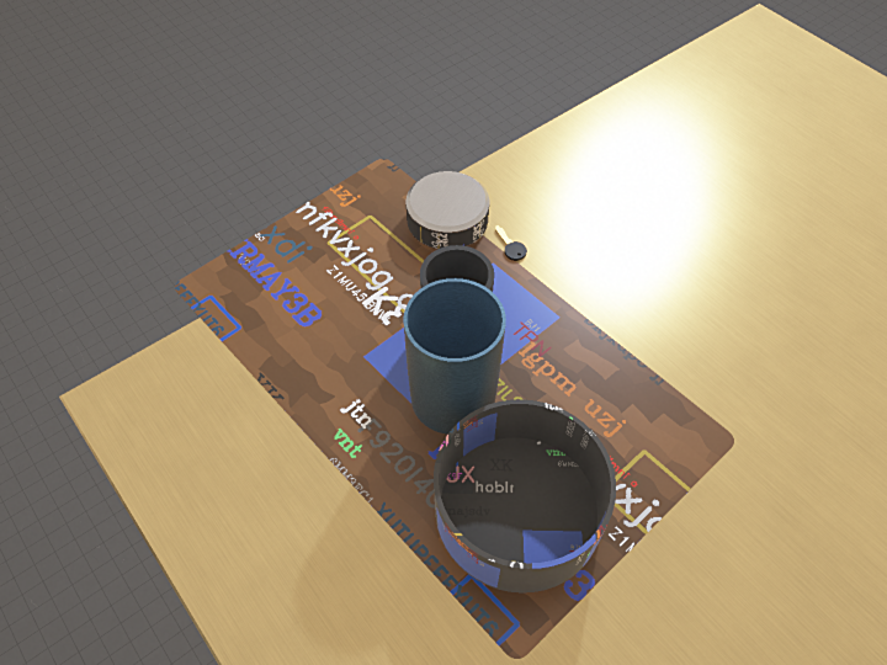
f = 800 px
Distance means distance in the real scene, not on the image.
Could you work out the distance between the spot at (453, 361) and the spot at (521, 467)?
13.4 cm
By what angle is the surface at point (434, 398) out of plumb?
1 deg
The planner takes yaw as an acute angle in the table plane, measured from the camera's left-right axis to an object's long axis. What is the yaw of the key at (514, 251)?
71 deg
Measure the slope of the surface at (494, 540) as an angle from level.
0 deg
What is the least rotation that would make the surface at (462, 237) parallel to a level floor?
90 deg
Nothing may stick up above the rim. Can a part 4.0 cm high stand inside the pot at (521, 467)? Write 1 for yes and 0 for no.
1
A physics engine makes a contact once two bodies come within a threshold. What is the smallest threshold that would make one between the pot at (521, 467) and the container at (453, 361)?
1.1 cm
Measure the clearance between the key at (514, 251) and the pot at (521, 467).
19.8 cm
